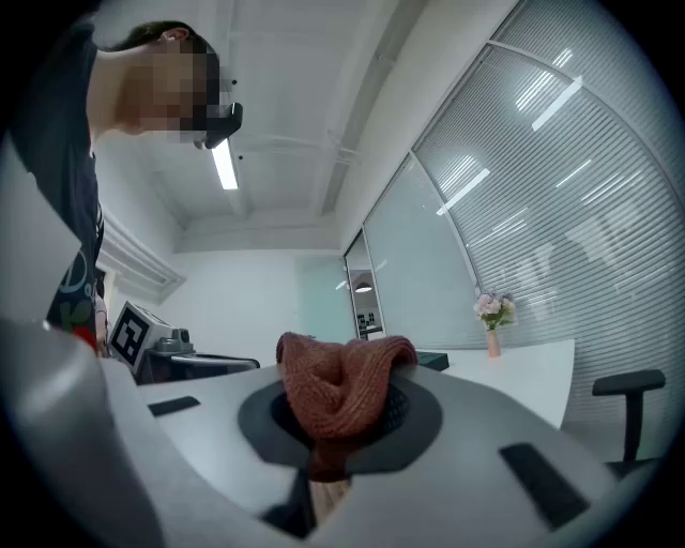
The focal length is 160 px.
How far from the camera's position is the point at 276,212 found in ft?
9.503

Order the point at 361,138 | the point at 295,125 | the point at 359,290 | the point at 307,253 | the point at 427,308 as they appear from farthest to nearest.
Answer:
the point at 359,290
the point at 307,253
the point at 361,138
the point at 295,125
the point at 427,308

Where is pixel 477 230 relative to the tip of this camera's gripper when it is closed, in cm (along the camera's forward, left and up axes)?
(62.9, -75.0, 28.4)

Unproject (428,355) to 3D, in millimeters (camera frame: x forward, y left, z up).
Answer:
(709, -424, -424)

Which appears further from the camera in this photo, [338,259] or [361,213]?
[338,259]

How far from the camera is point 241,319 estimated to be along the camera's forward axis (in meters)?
2.130

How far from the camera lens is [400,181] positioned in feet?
4.317

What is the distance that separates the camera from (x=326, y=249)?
2.854 meters

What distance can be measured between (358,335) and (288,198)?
8.939 ft

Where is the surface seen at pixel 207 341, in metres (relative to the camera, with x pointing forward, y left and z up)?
(1.877, 2.064, -1.052)

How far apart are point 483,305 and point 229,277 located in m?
2.964

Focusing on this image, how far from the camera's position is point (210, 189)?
203.9cm

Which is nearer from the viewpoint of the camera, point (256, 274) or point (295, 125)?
point (295, 125)

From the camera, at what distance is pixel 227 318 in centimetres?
207.4

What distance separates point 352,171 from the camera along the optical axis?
88.35 inches

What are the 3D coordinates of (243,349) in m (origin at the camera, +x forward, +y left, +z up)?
(2.008, 1.481, -1.136)

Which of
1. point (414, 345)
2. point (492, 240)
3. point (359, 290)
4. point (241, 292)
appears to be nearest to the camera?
point (492, 240)

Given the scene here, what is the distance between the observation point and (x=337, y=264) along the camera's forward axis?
2.810 metres

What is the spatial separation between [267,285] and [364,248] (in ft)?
5.489

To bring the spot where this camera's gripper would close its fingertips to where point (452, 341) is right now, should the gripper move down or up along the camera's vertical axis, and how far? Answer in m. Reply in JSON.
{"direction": "down", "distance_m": 0.423}

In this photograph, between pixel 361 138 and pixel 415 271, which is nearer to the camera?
pixel 415 271

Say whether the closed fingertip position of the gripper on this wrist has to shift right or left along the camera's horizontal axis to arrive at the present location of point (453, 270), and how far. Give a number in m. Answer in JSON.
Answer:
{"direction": "right", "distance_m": 0.703}

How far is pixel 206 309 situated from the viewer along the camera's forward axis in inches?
79.10

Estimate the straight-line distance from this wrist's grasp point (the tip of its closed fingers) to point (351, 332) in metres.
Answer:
2.569

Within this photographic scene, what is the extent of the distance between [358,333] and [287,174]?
9.261 ft

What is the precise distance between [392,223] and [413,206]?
0.315 meters

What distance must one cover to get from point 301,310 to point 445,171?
2399mm
